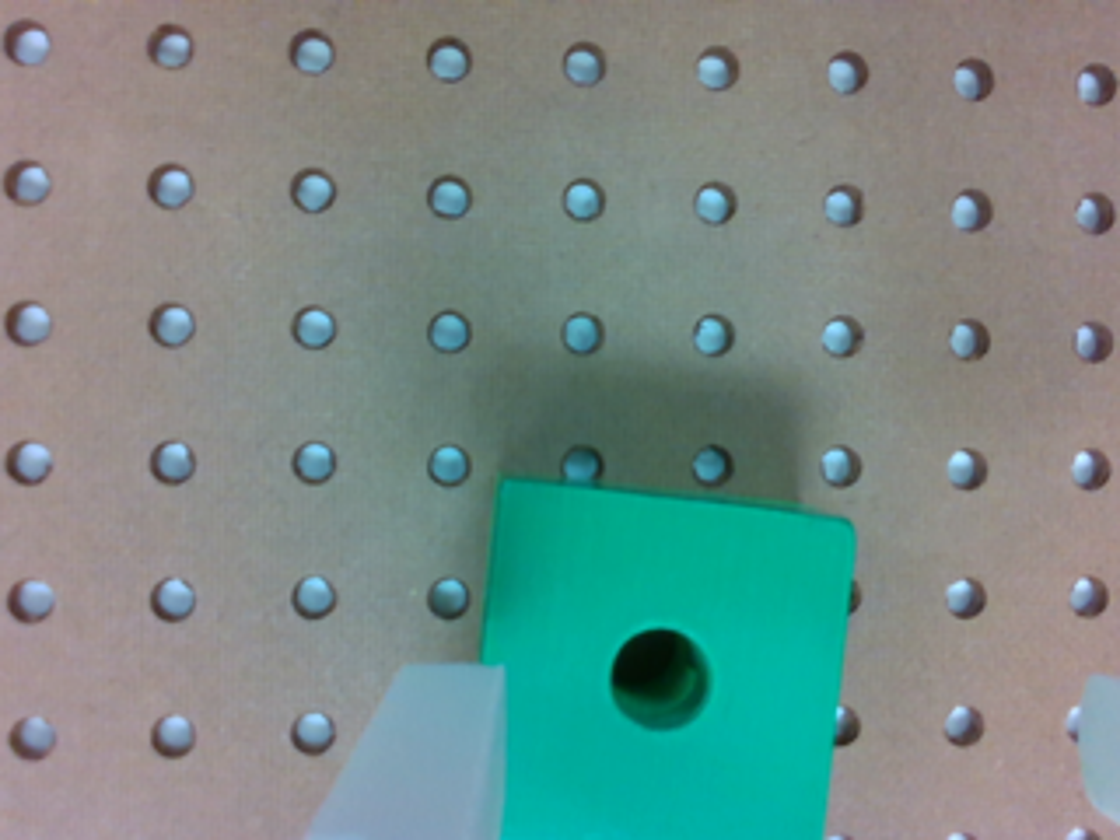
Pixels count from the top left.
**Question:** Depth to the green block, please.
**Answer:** 0.199 meters

